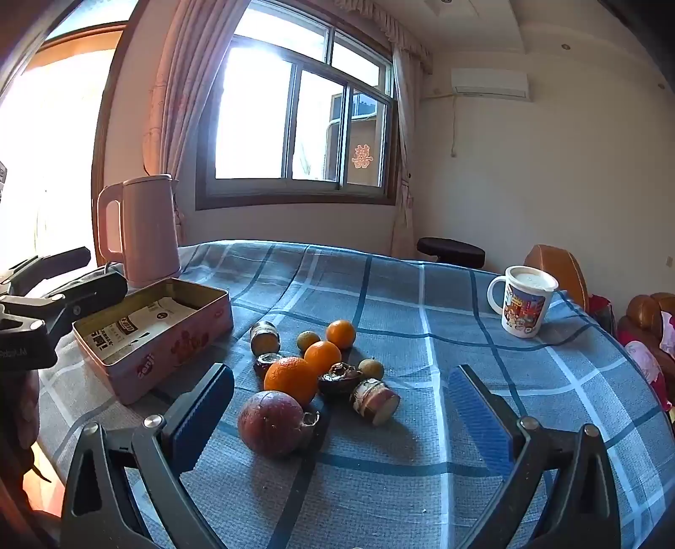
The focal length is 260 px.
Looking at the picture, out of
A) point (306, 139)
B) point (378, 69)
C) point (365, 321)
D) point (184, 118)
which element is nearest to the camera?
point (365, 321)

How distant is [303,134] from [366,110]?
0.806 meters

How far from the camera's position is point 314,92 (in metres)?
1.438

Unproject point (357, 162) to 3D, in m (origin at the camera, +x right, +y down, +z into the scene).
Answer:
(0.151, -1.134, 2.097)

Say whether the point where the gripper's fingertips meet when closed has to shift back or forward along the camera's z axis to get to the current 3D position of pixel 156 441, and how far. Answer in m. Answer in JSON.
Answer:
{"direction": "back", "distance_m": 0.077}

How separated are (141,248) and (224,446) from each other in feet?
1.485

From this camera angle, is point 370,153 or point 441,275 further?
point 370,153

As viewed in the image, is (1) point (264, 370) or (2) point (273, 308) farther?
(2) point (273, 308)

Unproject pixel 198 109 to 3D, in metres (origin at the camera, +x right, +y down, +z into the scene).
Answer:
(-0.632, -0.809, 0.816)

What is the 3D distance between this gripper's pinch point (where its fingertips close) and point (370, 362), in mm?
131

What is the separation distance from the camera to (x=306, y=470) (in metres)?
0.155

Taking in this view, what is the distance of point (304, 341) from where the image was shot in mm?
293

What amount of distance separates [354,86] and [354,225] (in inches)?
47.26

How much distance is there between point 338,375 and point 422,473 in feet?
0.367

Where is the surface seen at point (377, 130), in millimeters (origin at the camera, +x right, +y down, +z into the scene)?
(350, -1522, 2110)

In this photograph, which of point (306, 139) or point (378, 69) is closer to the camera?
point (306, 139)

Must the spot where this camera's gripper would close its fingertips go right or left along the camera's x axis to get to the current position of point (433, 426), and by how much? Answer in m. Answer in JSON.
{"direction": "right", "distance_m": 0.080}

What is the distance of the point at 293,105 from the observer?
1.332 metres

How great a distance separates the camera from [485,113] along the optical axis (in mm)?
1744

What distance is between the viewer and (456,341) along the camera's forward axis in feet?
1.101

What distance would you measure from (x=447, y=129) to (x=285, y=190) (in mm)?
1793

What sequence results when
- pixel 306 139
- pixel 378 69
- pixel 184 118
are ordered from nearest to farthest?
pixel 184 118 < pixel 306 139 < pixel 378 69

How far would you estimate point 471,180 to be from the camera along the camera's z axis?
6.801ft

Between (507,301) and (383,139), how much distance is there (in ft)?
7.376

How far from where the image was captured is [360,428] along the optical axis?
0.647ft

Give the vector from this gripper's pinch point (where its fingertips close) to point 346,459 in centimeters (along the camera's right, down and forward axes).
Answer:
(0.3, 9.0, 3.7)

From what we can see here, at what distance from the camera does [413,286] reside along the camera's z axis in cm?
45.9
